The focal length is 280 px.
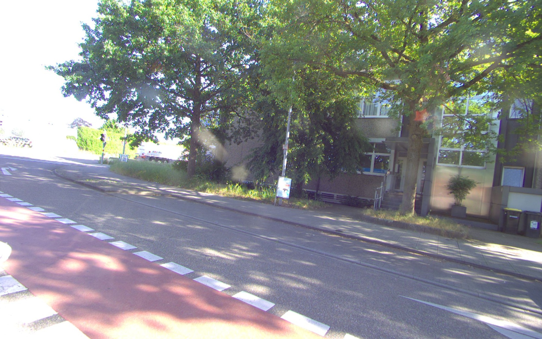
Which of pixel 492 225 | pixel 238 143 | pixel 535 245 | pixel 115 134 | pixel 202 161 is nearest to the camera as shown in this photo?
pixel 535 245

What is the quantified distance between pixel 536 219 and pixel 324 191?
1158cm

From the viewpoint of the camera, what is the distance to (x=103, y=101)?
15306 mm

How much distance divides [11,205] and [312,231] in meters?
7.72

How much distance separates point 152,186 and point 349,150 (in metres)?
10.3

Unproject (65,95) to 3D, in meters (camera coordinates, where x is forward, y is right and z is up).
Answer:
(14.10, -10.48, 3.95)

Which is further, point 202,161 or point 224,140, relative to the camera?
point 224,140

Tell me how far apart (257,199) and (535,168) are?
15.0 meters

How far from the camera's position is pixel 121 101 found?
50.3ft

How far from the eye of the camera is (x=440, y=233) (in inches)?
358

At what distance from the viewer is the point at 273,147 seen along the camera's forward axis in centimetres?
1507

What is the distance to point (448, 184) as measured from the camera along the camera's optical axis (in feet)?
53.7

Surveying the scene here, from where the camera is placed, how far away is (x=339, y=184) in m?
19.9

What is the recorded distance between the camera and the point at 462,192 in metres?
16.0

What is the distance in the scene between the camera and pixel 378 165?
21.9 metres

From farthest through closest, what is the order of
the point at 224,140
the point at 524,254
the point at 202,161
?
the point at 224,140, the point at 202,161, the point at 524,254

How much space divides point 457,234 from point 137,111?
2066 cm

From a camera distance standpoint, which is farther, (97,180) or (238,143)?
(238,143)

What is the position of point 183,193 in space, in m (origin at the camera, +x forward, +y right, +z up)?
(12.55, -4.00, -0.73)

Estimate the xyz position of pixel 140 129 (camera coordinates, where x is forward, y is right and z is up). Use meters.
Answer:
(17.92, -8.46, 2.95)

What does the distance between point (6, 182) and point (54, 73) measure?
552 centimetres

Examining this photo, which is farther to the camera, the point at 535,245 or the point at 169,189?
the point at 169,189

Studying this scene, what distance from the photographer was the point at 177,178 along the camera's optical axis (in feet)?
52.2
